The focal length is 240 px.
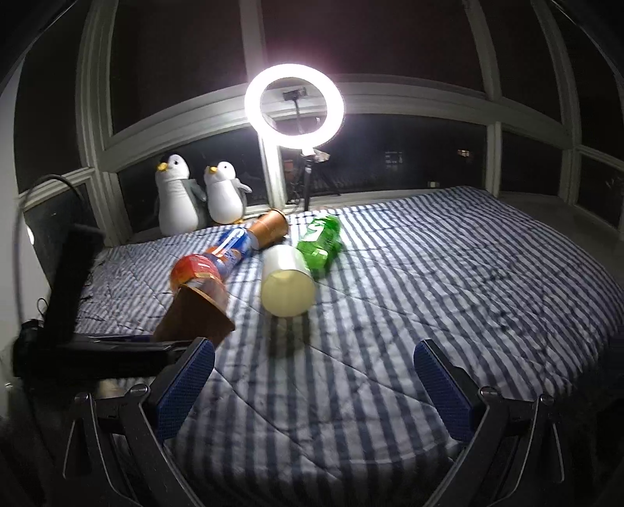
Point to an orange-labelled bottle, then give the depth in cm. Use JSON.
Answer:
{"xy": [203, 273], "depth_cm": 30.7}

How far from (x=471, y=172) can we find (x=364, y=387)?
0.979 m

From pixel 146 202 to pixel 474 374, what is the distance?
110.2cm

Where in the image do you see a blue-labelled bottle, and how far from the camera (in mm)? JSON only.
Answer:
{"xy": [234, 244], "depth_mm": 444}

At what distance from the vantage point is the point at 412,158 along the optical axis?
30.03 inches

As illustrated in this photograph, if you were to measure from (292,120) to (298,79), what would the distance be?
148 millimetres

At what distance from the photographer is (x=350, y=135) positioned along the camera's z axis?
0.717 meters

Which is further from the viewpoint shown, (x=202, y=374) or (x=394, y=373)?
(x=394, y=373)

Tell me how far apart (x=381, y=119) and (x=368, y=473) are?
2.932ft

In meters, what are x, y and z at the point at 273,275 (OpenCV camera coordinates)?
(-0.049, 0.007, 0.293)

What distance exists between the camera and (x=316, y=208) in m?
0.750

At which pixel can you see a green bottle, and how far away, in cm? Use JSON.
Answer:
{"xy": [322, 242], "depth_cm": 41.0}

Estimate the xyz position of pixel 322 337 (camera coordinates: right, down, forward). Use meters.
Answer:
(0.011, 0.082, 0.286)

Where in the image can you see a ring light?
(295, 101)

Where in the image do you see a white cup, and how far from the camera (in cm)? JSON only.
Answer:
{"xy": [287, 287], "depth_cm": 30.3}

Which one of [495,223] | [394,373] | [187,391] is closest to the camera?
[187,391]

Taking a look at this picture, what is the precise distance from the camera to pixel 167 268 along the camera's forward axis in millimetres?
504

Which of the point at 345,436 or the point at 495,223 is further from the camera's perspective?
the point at 495,223

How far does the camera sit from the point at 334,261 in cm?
43.9

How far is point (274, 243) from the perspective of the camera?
0.539 metres

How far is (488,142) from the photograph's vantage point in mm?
692

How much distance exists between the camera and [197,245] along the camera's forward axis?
59.5 cm
